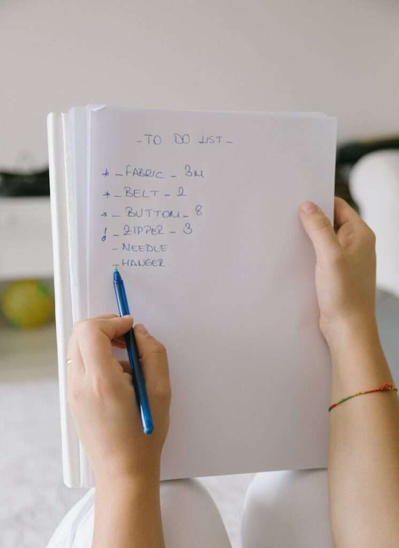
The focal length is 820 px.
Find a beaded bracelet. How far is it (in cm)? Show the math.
Location: (367, 392)
Opposite edges: (328, 408), (393, 385)
Span in the image = √((393 - 328)² + (408 - 385)²) = 69 px
Physical span ≈ 5.7 cm
Distance = focal length · physical span / span in the image = 820 · 5.7 / 69 = 67.7 cm
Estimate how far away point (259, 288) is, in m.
0.734
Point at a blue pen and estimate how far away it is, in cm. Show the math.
Location: (133, 357)
Opposite edges: (115, 266), (148, 432)
Span in the image = √((148 - 115)² + (432 - 266)²) = 169 px
Physical span ≈ 12.8 cm
Distance = focal length · physical span / span in the image = 820 · 12.8 / 169 = 62.1 cm
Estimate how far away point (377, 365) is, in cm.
69.6
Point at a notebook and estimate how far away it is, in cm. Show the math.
Location: (201, 272)
Opposite edges: (151, 110), (261, 469)
Span in the image = √((261 - 151)² + (469 - 110)²) = 375 px
Physical span ≈ 32.9 cm
Distance = focal length · physical span / span in the image = 820 · 32.9 / 375 = 71.9 cm
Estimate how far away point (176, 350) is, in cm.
72.1
